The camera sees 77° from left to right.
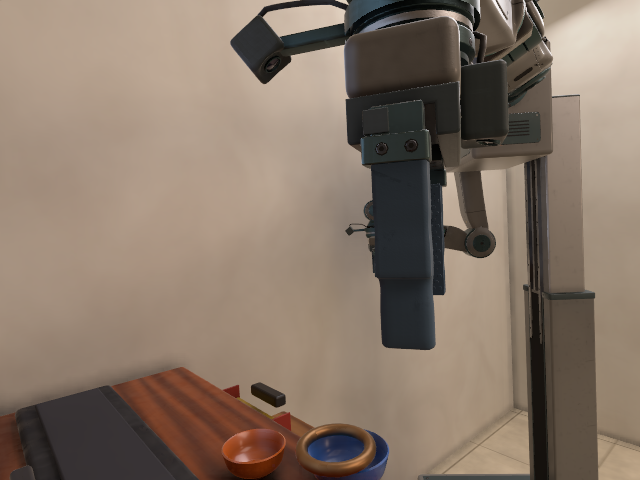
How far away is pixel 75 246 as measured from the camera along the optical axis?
905 millimetres

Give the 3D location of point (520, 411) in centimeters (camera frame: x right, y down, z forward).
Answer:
(114.8, 98.2, 229.9)

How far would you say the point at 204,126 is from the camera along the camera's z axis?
3.630 feet

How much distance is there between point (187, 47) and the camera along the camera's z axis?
107.6 cm

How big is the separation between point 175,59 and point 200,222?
0.43 metres

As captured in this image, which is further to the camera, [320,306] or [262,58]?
[320,306]

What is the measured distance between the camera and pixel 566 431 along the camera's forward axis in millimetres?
1040

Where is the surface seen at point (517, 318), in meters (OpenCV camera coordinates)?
(1.130, 0.449, 2.297)

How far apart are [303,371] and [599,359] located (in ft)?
5.27

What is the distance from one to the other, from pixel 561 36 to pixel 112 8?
209.1 cm

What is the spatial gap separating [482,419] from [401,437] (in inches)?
27.17

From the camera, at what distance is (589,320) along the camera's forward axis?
1.02 metres

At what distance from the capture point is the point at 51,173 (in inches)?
34.47

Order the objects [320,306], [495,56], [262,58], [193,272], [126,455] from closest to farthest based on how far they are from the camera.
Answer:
[262,58], [495,56], [126,455], [193,272], [320,306]

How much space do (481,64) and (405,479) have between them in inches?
73.47

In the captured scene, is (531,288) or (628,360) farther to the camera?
(628,360)

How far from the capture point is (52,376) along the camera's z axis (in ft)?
2.87

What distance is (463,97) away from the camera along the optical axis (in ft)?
0.63

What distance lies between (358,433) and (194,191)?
77.6 centimetres

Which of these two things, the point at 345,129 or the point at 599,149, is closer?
the point at 345,129

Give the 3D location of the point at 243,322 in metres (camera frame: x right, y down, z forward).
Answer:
(-0.225, 0.243, 1.183)

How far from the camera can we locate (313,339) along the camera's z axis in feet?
4.46

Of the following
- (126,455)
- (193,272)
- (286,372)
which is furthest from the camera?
(286,372)
